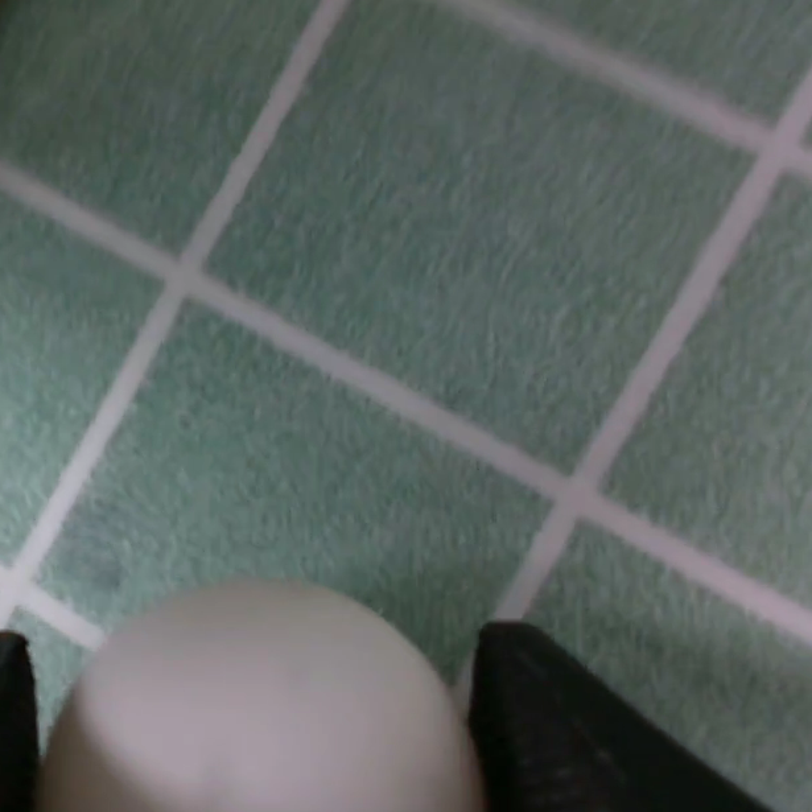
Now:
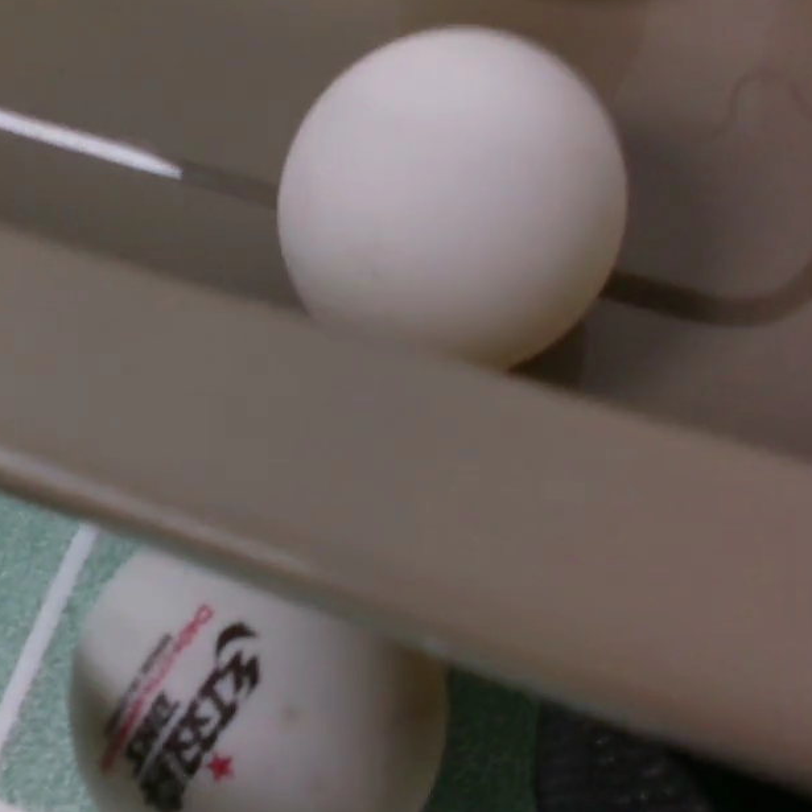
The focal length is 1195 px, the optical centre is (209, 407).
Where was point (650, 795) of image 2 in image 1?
on the gripper
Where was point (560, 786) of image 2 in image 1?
on the gripper
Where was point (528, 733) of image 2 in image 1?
on the gripper
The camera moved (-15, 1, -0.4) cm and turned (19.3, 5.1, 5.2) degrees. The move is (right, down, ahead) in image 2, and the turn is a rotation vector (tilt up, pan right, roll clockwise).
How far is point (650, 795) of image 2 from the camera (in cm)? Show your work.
In image 1: it moves with the camera, so can't triangulate
Estimated depth ~ 9.1 cm
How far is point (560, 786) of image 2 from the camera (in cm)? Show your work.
In image 1: it moves with the camera, so can't triangulate
Estimated depth ~ 11.0 cm
